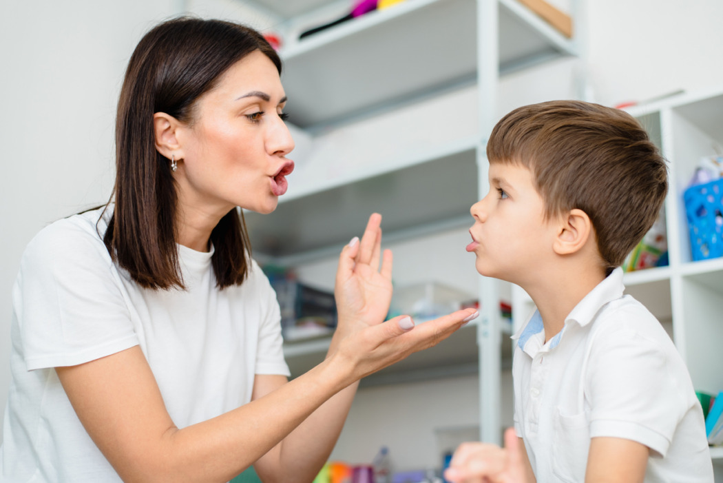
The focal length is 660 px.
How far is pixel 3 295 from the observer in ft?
6.11

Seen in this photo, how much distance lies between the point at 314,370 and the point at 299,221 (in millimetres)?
1324

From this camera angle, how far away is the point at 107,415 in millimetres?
895

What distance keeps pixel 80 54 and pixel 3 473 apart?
1.53m

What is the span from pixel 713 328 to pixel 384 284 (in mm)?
761

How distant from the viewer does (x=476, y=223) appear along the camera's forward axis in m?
1.02

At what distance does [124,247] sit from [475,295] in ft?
3.86

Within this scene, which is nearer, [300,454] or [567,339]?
[567,339]

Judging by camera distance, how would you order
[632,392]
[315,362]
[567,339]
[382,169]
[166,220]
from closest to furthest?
[632,392]
[567,339]
[166,220]
[382,169]
[315,362]

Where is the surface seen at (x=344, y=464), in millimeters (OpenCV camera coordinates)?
(-48, 635, 1896)

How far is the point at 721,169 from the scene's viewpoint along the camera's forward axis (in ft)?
4.34

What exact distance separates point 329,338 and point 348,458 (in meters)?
0.52

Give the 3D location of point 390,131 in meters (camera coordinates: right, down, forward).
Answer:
(0.10, -0.38, 2.29)

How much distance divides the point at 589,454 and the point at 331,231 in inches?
61.8

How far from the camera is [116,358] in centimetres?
93

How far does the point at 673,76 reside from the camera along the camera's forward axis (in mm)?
1760

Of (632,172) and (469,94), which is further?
(469,94)

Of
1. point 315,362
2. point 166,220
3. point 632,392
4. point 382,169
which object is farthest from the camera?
point 315,362

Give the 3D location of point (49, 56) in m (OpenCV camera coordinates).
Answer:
(-0.97, -0.57, 2.05)

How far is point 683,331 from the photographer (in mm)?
1257

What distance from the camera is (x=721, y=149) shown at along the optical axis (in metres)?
1.53

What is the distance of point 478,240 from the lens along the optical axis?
100cm

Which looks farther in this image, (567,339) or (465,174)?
(465,174)
